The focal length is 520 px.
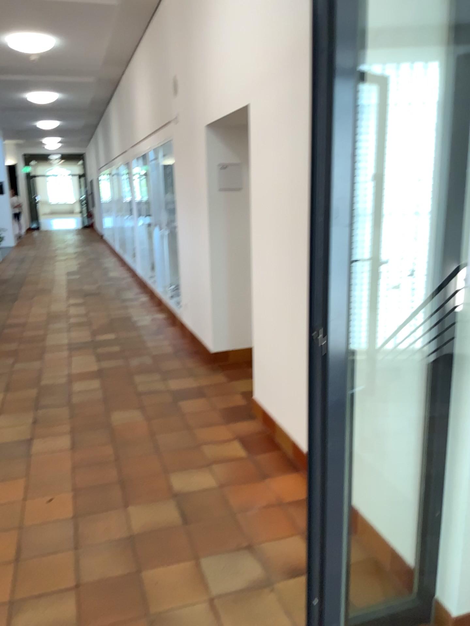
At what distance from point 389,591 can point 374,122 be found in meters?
1.84

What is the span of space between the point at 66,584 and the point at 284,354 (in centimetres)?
157

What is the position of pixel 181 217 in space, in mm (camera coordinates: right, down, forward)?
(-495, -830, 4875)

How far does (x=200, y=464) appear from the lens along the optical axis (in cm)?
311

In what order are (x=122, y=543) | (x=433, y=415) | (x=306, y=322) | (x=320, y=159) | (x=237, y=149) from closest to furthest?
1. (x=320, y=159)
2. (x=306, y=322)
3. (x=433, y=415)
4. (x=122, y=543)
5. (x=237, y=149)

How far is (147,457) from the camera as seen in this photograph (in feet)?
10.5

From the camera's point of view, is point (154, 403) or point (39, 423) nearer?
point (39, 423)

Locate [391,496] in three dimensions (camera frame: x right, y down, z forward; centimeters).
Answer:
(63, 76, 207)

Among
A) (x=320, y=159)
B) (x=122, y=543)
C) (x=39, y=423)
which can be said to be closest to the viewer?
(x=320, y=159)

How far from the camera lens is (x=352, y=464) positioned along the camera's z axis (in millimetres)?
2367

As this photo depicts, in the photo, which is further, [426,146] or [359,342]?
[359,342]

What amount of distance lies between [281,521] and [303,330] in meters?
0.97

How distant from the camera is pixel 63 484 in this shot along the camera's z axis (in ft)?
9.61

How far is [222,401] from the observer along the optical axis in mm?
4062

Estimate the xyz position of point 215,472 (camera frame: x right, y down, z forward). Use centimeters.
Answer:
(-11, 97, 303)

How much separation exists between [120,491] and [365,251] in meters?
1.86

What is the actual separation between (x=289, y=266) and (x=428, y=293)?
51.8 inches

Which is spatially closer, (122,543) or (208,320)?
(122,543)

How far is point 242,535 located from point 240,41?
2.88 m

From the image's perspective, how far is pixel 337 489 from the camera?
1580mm

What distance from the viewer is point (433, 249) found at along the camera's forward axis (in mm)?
1701

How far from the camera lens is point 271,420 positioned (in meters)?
3.42

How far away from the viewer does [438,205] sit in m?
1.65
